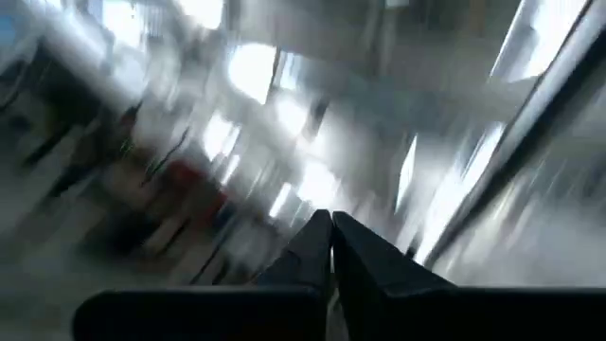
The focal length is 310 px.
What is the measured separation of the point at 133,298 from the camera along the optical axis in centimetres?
3.4

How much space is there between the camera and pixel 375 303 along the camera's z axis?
64 mm

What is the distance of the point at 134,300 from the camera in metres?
0.034

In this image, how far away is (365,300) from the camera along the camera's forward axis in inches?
2.74

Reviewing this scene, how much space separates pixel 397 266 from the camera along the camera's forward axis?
0.066 meters

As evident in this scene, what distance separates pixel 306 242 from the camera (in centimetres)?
7.9

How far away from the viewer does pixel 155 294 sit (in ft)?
0.113
